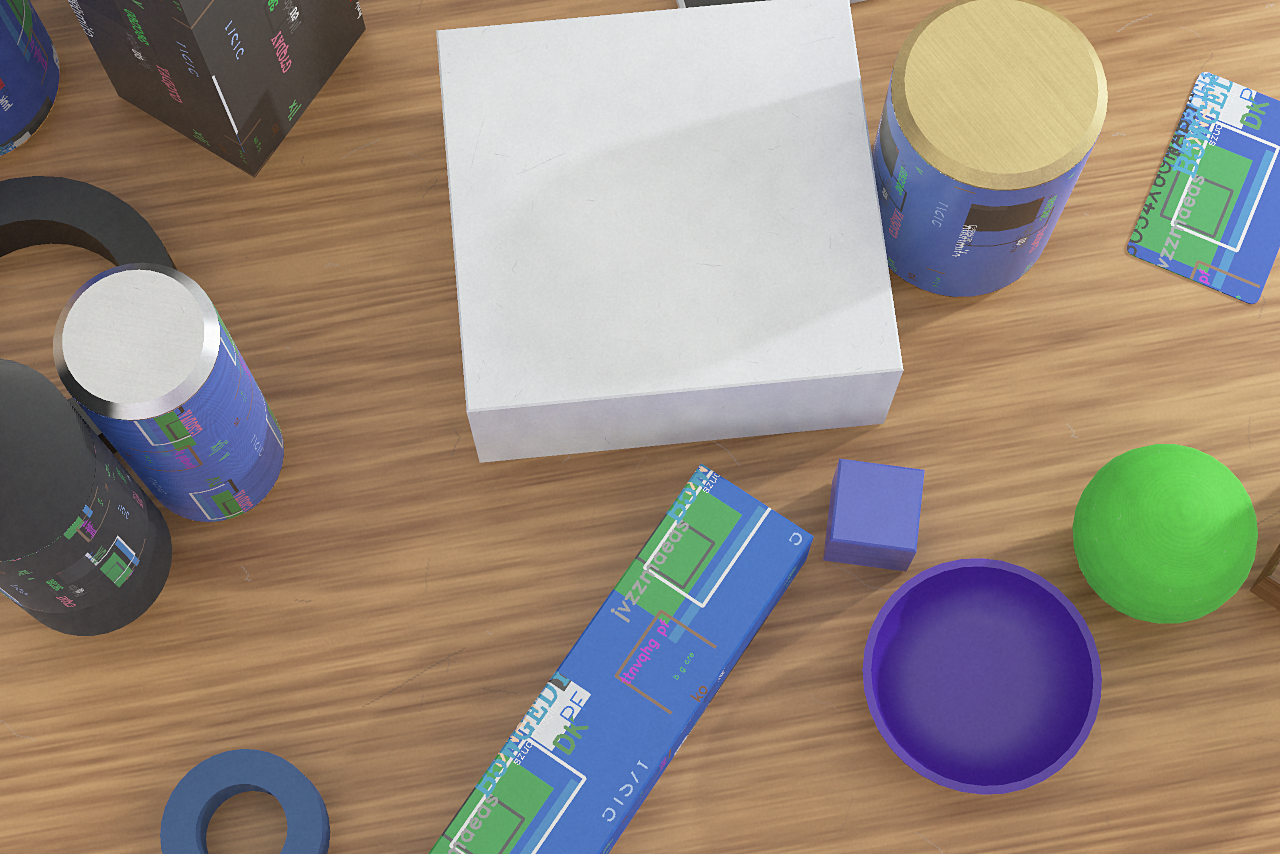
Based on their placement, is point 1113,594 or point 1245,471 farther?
point 1245,471

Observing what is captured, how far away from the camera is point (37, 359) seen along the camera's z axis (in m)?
0.803

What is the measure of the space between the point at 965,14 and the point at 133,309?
29.8cm

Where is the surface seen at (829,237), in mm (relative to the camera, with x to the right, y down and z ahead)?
(68, -68, 749)

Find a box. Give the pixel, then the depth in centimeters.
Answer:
[665,228], 75.0 centimeters

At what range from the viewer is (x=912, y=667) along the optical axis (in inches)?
30.04

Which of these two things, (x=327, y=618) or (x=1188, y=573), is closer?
(x=1188, y=573)

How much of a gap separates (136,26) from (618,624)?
0.887ft

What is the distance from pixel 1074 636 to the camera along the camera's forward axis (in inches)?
29.52

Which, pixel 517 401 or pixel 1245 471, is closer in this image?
pixel 517 401

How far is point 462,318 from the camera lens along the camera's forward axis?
2.429 feet

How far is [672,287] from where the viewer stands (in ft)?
2.440

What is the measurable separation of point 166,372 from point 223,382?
25 millimetres

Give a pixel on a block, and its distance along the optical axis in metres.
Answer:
(874, 515), 0.753 metres

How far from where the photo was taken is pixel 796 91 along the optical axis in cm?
76.6

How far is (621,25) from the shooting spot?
77.5 centimetres

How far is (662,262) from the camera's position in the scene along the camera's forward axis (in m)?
0.747

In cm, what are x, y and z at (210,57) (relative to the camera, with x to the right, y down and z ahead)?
(-15.0, -12.9, 73.3)

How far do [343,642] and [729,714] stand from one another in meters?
0.144
